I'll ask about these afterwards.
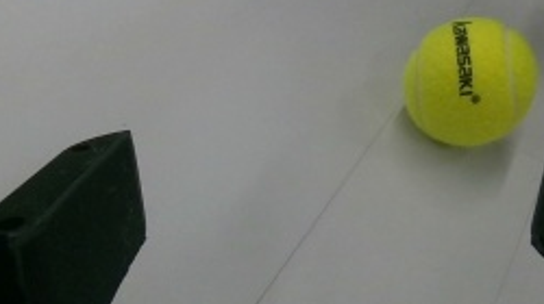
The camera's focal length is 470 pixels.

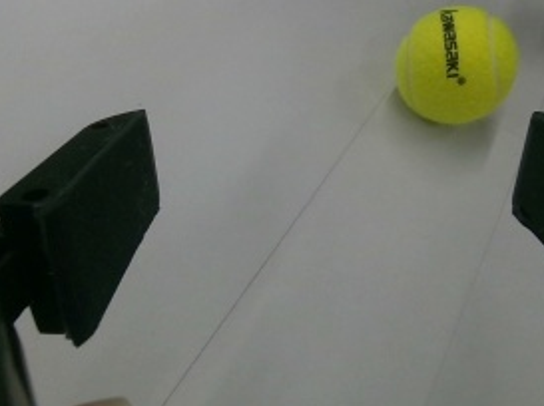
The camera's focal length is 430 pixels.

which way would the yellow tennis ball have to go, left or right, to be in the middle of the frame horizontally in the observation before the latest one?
left
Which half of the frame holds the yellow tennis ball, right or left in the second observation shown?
right
